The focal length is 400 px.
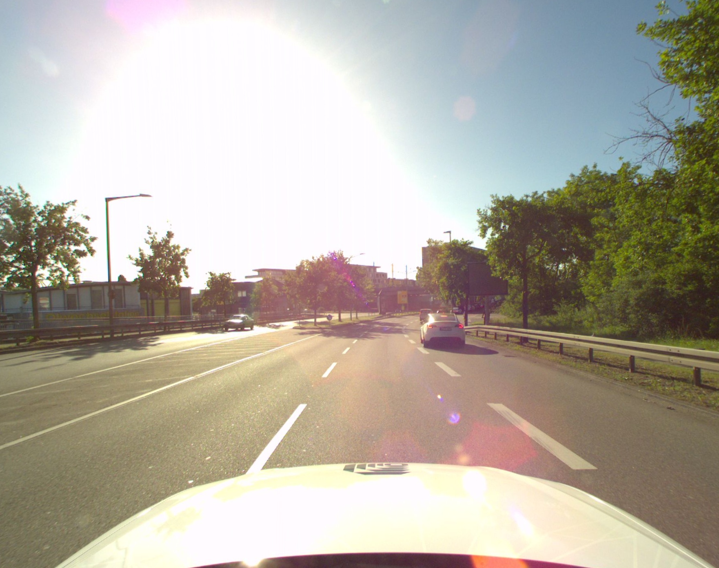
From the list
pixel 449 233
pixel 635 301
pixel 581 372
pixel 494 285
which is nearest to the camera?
pixel 581 372

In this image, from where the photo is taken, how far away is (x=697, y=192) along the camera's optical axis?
7199 millimetres

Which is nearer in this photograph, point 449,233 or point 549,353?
point 549,353

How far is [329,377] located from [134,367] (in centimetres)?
639

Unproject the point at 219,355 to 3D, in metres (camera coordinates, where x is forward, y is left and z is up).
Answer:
(15.48, 5.45, -2.78)

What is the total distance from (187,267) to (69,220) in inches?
502

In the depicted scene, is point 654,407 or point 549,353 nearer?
point 654,407

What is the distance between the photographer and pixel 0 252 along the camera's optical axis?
694 inches

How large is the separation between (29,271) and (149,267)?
11.5m

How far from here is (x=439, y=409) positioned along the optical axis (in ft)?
20.9

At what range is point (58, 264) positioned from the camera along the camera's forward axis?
70.6ft

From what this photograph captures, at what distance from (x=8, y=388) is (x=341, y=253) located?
46.7 metres

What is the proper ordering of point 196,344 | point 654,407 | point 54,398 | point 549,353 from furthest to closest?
point 196,344
point 549,353
point 54,398
point 654,407

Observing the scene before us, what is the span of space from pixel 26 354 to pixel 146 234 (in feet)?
52.3

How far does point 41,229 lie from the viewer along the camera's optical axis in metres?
18.8

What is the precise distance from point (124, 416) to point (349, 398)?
3.65m

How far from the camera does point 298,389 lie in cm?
832

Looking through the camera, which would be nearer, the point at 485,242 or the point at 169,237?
the point at 485,242

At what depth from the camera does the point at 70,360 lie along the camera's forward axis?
1396 centimetres

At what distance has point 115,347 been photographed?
19036mm

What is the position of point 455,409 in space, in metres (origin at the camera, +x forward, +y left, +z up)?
(6.32, -1.58, -2.03)

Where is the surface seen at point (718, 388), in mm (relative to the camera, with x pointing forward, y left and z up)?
(6627, -6280, -1807)

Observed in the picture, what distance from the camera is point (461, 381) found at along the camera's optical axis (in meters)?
8.98
